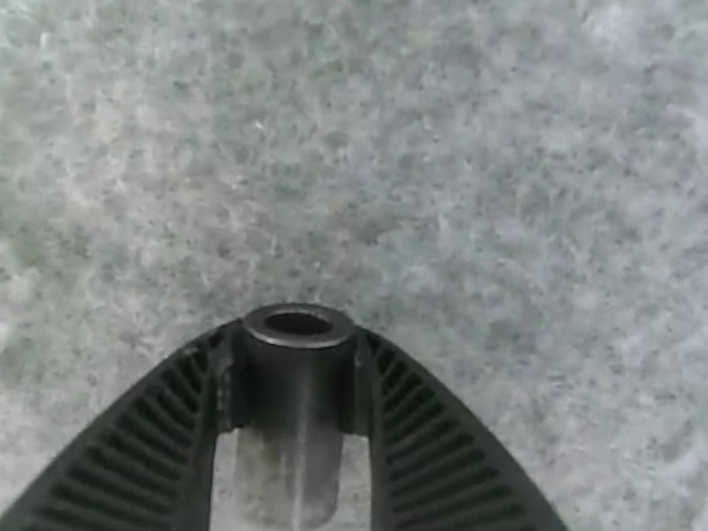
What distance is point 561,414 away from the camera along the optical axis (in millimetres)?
132

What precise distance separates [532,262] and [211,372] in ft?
0.19

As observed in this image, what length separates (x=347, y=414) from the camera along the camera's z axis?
0.388 ft

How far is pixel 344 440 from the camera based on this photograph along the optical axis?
132 millimetres

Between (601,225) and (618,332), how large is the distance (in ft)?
0.06

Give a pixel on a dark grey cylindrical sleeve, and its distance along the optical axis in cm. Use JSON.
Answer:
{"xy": [293, 404], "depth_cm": 11.3}

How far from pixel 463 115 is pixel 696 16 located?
41mm

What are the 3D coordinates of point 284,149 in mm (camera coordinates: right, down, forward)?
(-12, -21, 123)

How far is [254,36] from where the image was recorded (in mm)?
119

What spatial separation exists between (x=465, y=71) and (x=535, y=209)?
27mm

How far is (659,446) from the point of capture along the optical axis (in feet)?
0.43

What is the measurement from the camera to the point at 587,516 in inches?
5.34

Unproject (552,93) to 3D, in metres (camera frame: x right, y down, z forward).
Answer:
(0.034, -0.029, 0.120)

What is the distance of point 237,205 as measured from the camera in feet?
0.41

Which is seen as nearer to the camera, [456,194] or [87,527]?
[87,527]

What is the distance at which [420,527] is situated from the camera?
84 millimetres

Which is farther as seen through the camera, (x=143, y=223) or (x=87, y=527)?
(x=143, y=223)

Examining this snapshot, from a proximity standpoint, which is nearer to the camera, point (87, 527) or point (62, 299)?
point (87, 527)
